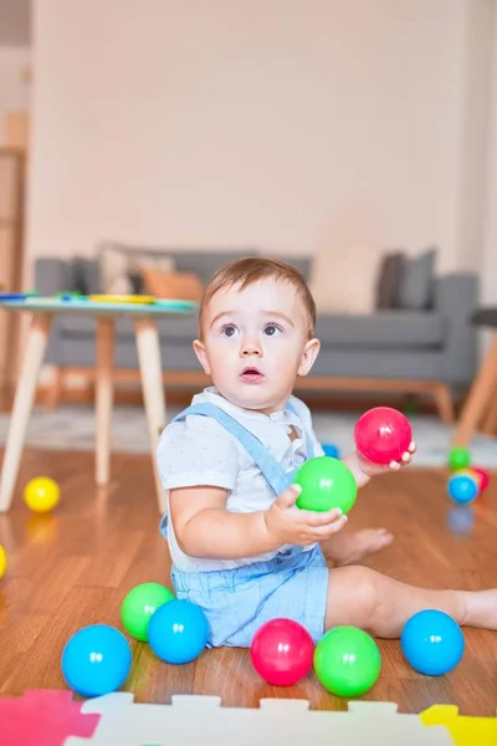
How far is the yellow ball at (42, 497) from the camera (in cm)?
164.9
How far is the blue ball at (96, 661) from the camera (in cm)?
80.7
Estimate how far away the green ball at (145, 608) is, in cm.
96.8
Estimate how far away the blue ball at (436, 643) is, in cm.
88.8
